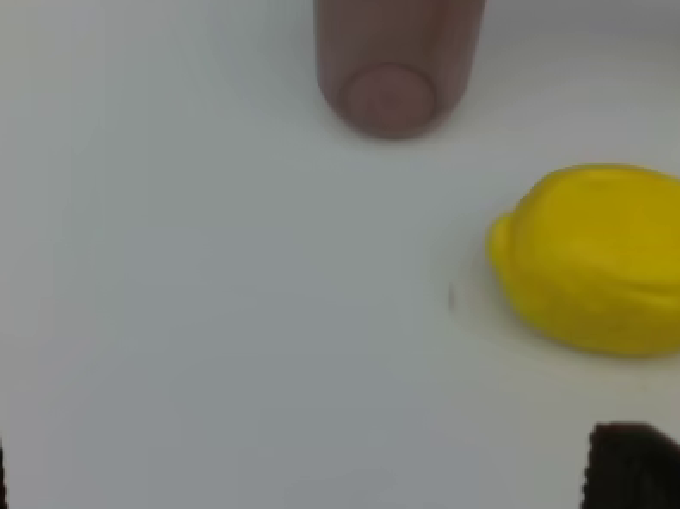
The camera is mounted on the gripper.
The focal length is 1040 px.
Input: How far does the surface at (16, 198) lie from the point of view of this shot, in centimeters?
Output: Seen from the camera, the surface at (16, 198) lies at a depth of 42.6 centimeters.
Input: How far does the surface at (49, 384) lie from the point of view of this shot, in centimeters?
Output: Seen from the camera, the surface at (49, 384) lies at a depth of 38.4 centimeters.
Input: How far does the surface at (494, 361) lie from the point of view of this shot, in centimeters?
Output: Seen from the camera, the surface at (494, 361) lies at a depth of 39.9 centimeters.
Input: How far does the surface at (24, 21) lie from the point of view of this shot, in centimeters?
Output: Seen from the camera, the surface at (24, 21) lies at a depth of 47.7 centimeters.
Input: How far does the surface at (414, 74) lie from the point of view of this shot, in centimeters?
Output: Seen from the camera, the surface at (414, 74) lies at a depth of 41.3 centimeters.
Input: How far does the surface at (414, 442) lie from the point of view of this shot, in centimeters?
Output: Seen from the camera, the surface at (414, 442) lies at a depth of 38.0 centimeters.
